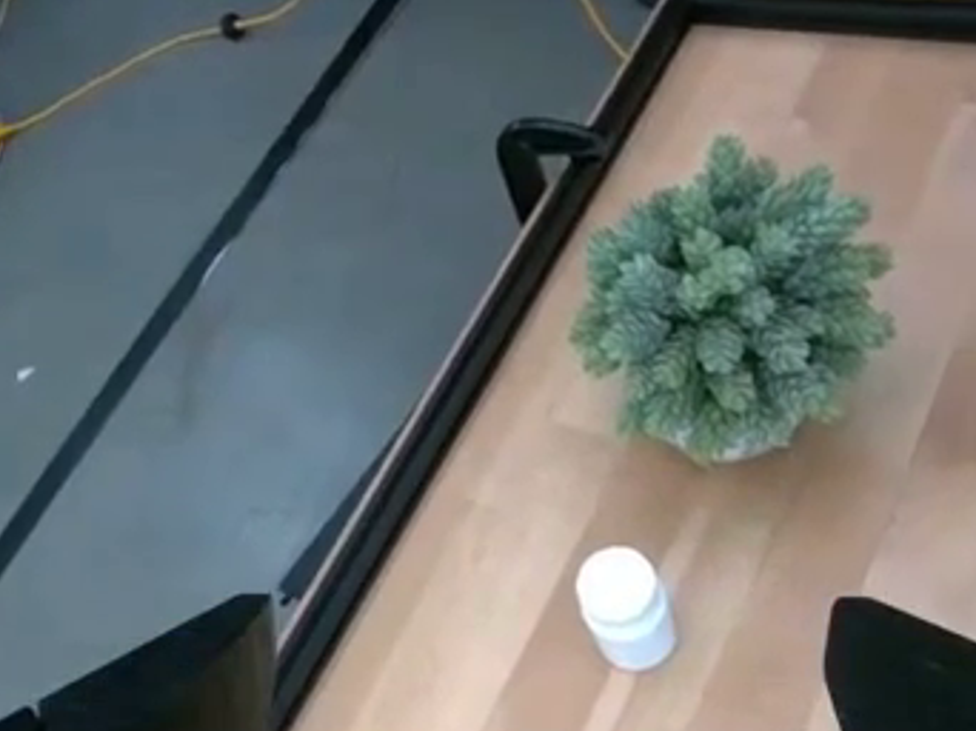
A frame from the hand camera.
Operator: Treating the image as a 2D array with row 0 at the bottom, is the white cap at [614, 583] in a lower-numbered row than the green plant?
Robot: Yes
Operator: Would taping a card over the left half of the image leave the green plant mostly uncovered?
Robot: Yes
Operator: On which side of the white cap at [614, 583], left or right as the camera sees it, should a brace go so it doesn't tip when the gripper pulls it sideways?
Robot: Left
